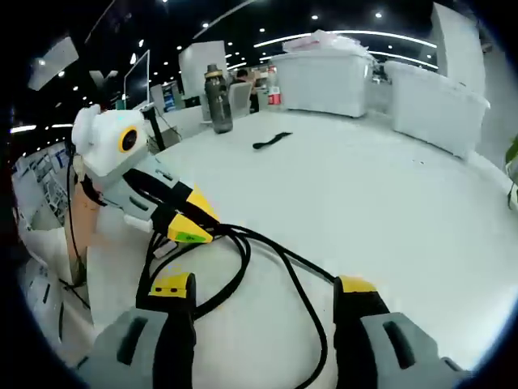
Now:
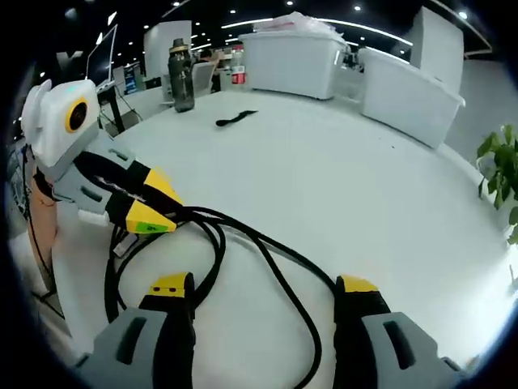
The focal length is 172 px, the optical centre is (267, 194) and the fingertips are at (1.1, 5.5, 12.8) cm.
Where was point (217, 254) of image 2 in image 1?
[243, 264]
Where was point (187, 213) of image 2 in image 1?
[223, 229]
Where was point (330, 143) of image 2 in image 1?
[359, 163]
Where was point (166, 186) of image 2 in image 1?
[205, 205]
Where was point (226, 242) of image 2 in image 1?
[252, 254]
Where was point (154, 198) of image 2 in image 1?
[194, 213]
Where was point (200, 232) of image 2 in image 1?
[232, 245]
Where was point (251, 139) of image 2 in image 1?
[285, 161]
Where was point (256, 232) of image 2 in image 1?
[282, 248]
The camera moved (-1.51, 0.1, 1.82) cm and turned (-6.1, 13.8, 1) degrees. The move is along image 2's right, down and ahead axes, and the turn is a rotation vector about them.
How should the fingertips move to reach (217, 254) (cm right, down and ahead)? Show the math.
In image 1: (243, 264)
Lens distortion: too large to triangulate
Depth ≈ 12.9 cm
Right of the camera ≈ -4.1 cm
Down from the camera ≈ 4.9 cm
Offset = (right, down, depth) − fingertips = (-4.1, 4.9, 12.9) − (1.1, 5.5, 12.8) = (-5.2, -0.6, 0.1) cm
Would the fingertips close on that exact spot? no
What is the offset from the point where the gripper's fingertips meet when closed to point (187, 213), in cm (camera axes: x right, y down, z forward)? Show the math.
In image 1: (223, 229)
Lens distortion: too large to triangulate
Depth ≈ 15.2 cm
Right of the camera ≈ -7.7 cm
Down from the camera ≈ 1.8 cm
Offset = (right, down, depth) − fingertips = (-7.7, 1.8, 15.2) − (1.1, 5.5, 12.8) = (-8.8, -3.7, 2.4) cm
Would the fingertips close on that exact spot? no
